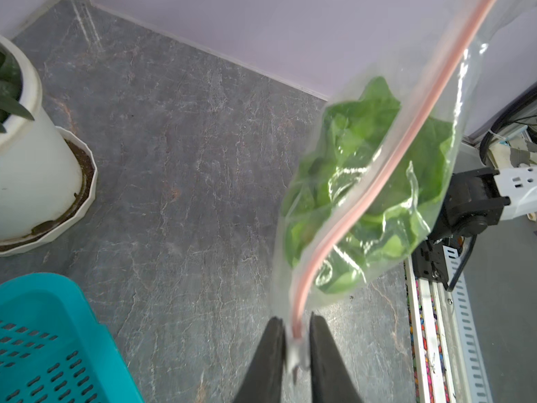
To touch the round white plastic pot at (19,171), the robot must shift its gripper 24 cm to the left, 2 cm up and 13 cm forward.
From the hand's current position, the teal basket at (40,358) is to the left.
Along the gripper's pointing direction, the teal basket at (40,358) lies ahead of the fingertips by 8 cm.
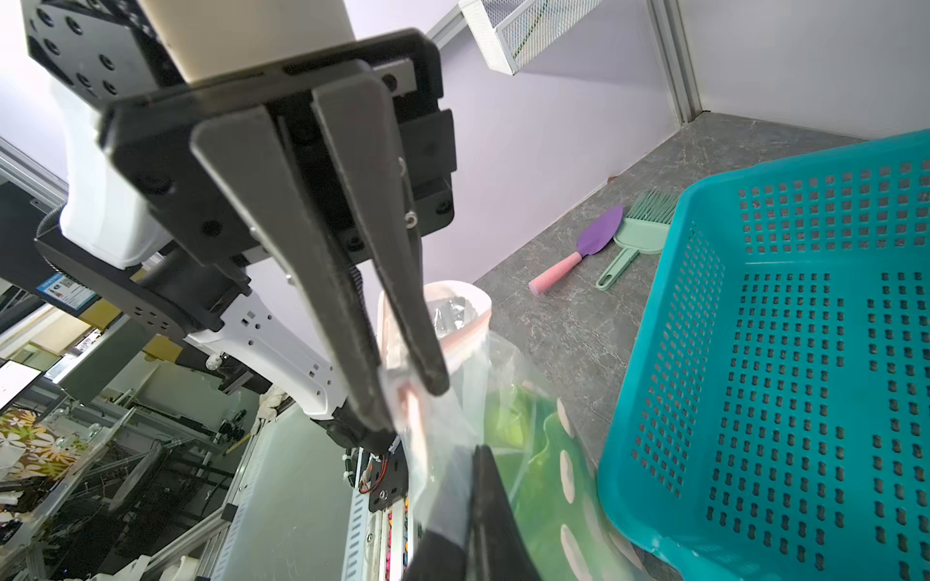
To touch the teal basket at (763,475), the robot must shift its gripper 24 cm to the right, 17 cm down and 11 cm forward.
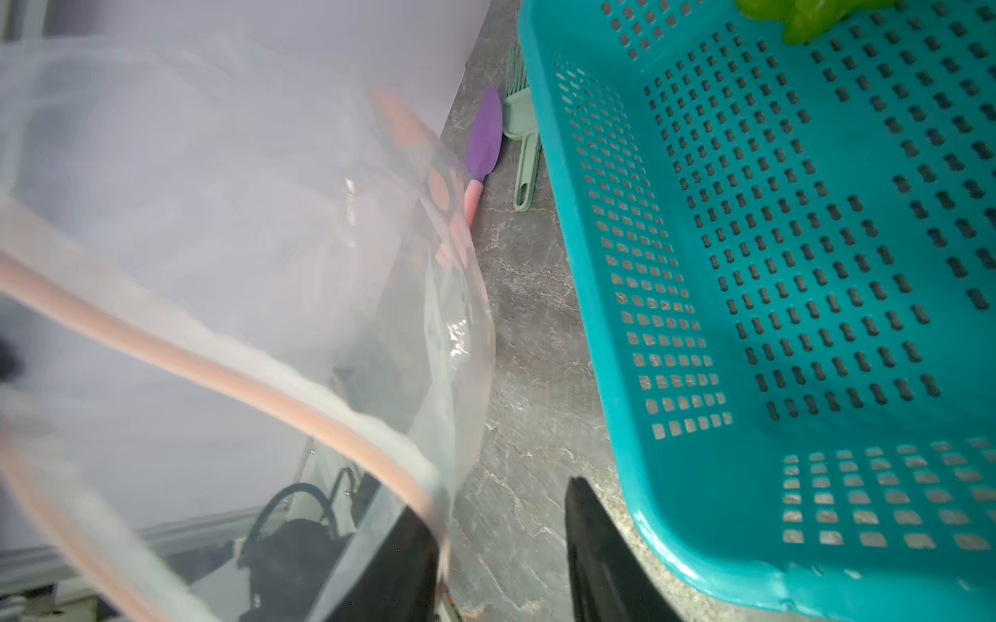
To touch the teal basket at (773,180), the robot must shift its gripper 17 cm to the right, 5 cm up and 17 cm forward.
